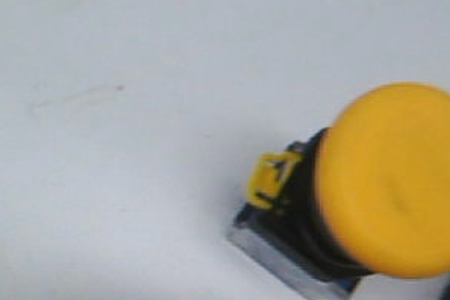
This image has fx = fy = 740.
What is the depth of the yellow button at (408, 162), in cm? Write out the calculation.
True size ~ 3.7 cm
Endpoints: (408, 84), (408, 276)
Size in the image = 276 - 84 = 192 px
Depth = focal length * true size / size in the image = 740 * 3.7 / 192 = 14.3 cm
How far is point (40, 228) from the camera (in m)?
0.189
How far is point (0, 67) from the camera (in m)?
0.193
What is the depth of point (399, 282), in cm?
22.0
